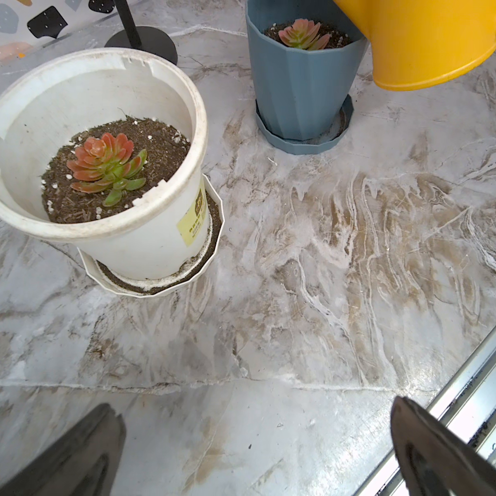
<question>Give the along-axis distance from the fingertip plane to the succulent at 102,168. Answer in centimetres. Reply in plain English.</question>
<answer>Around 17 cm forward.</answer>
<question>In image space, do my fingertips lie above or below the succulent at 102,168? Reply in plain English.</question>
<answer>The fingertips appear below the succulent at 102,168 in the camera image.</answer>
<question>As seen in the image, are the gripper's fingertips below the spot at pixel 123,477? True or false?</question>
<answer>False.</answer>
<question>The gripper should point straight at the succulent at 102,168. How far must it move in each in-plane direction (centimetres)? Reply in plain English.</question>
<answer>13 cm left and 5 cm up in the gripper's own frame.</answer>
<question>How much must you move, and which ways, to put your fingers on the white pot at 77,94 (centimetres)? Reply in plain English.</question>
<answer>Roughly 16 cm left, 10 cm up and 21 cm forward.</answer>
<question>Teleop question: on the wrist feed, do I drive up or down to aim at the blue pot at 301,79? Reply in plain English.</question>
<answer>The answer is up.</answer>
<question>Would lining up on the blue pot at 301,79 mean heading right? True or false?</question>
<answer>True.</answer>
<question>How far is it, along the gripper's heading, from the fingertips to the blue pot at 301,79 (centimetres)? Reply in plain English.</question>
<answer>Looks like 26 cm.</answer>
